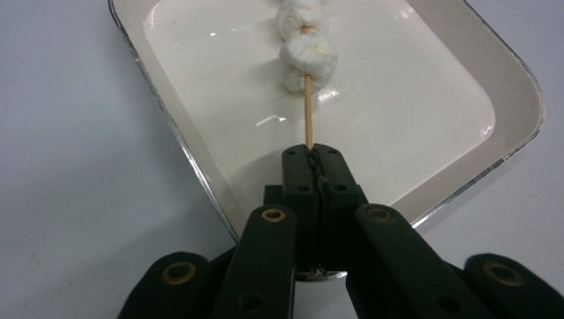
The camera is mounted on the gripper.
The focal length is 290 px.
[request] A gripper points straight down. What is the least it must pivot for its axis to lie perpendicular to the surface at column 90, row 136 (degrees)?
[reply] approx. 0°
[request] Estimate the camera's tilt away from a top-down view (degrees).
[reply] approx. 22°
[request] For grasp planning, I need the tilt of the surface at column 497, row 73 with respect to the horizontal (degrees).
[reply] approx. 63°
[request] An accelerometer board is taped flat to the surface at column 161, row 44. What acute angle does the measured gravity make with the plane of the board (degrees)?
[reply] approx. 82°
